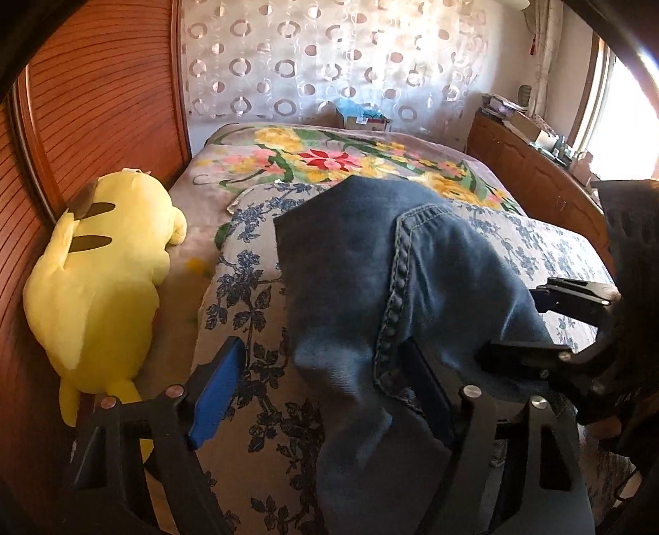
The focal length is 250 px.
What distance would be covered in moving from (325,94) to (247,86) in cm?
55.3

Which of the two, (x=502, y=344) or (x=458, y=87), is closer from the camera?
(x=502, y=344)

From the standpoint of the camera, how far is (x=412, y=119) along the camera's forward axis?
5.232ft

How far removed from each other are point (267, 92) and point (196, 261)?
5.282 feet

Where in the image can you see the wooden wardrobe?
(103, 102)

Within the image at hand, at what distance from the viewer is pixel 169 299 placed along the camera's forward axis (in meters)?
0.364

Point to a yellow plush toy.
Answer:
(99, 284)

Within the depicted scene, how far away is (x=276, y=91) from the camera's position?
1.409 meters

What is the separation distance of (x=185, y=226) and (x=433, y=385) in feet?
1.630

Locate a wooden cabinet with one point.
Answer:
(535,173)

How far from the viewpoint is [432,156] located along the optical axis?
1.060m

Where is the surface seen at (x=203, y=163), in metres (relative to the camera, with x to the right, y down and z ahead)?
(-0.399, -0.376, 0.719)

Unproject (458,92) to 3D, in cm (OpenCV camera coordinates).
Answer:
(104.5, -141.8, 136.2)

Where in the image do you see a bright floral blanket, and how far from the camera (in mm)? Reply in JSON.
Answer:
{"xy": [329, 157], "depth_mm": 885}

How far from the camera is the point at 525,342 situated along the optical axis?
9.4 centimetres

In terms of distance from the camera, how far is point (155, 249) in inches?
13.96

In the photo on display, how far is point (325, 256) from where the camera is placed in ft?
0.370

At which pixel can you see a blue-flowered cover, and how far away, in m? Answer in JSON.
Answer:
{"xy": [246, 312], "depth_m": 0.156}

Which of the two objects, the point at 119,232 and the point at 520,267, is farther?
the point at 119,232

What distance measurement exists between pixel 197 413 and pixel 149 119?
2.857 feet

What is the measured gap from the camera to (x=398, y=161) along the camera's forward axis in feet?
3.093

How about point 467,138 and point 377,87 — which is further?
point 467,138
